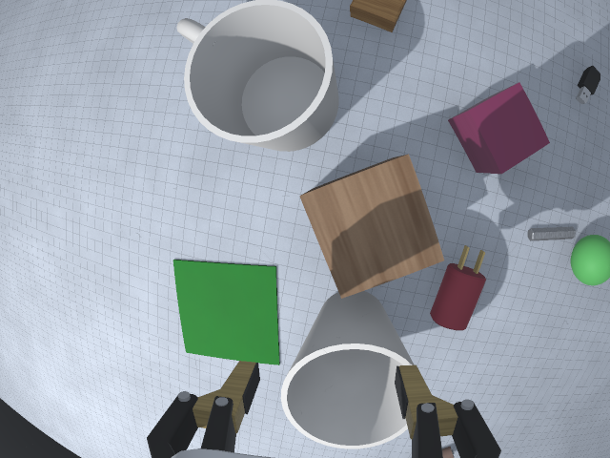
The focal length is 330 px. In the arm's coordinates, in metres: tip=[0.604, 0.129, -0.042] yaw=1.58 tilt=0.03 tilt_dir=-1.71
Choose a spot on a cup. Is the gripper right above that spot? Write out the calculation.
Cup: at (347, 379)
Where the gripper would land: (333, 320)
Gap right in the image ≈ 0.010 m
Gap up in the image ≈ -0.050 m
Image right, in the arm's axes = (cos(yaw), sin(yaw)) = (cos(1.58), sin(1.58)) = (-0.009, 1.000)
Image up, in the arm's axes = (-sin(yaw), cos(yaw)) = (-1.000, -0.009)
Move = gap right × image right + gap up × image up = 0.010 × (-0.009, 1.000) + (-0.050) × (-1.000, -0.009) = (0.050, 0.010) m
New position = tip + move = (0.604, 0.129) + (0.050, 0.010) = (0.654, 0.139) m
Length of the move = √(0.050² + 0.010²) = 0.051 m
Lined up (within 0.02 m)? 0.051 ≥ 0.02, so no
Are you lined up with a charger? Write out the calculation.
Charger: at (458, 294)
Where the gripper would land: (333, 320)
Gap right in the image ≈ 0.081 m
Gap up in the image ≈ 0.007 m
Image right, in the arm's axes = (cos(yaw), sin(yaw)) = (cos(1.58), sin(1.58)) = (-0.009, 1.000)
Image up, in the arm's axes = (-sin(yaw), cos(yaw)) = (-1.000, -0.009)
Move = gap right × image right + gap up × image up = 0.081 × (-0.009, 1.000) + 0.007 × (-1.000, -0.009) = (-0.008, 0.081) m
New position = tip + move = (0.604, 0.129) + (-0.008, 0.081) = (0.596, 0.210) m
Length of the move = √((-0.008)² + 0.081²) = 0.081 m
Lined up (within 0.02 m)? 0.081 ≥ 0.02, so no
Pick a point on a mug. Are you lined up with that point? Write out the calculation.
Mug: at (261, 75)
Where the gripper would land: (333, 320)
Gap right in the image ≈ -0.052 m
Gap up in the image ≈ 0.150 m
Image right, in the arm's axes = (cos(yaw), sin(yaw)) = (cos(1.58), sin(1.58)) = (-0.009, 1.000)
Image up, in the arm's axes = (-sin(yaw), cos(yaw)) = (-1.000, -0.009)
Move = gap right × image right + gap up × image up = -0.052 × (-0.009, 1.000) + 0.150 × (-1.000, -0.009) = (-0.150, -0.053) m
New position = tip + move = (0.604, 0.129) + (-0.150, -0.053) = (0.454, 0.076) m
Length of the move = √((-0.150)² + (-0.053)²) = 0.159 m
Lined up (within 0.02 m)? 0.159 ≥ 0.02, so no
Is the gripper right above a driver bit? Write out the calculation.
Driver bit: at (551, 234)
Where the gripper would land: (333, 320)
Gap right in the image ≈ 0.162 m
Gap up in the image ≈ 0.044 m
Image right, in the arm's axes = (cos(yaw), sin(yaw)) = (cos(1.58), sin(1.58)) = (-0.009, 1.000)
Image up, in the arm's axes = (-sin(yaw), cos(yaw)) = (-1.000, -0.009)
Move = gap right × image right + gap up × image up = 0.162 × (-0.009, 1.000) + 0.044 × (-1.000, -0.009) = (-0.045, 0.162) m
New position = tip + move = (0.604, 0.129) + (-0.045, 0.162) = (0.559, 0.291) m
Length of the move = √((-0.045)² + 0.162²) = 0.168 m
Lined up (within 0.02 m)? 0.168 ≥ 0.02, so no
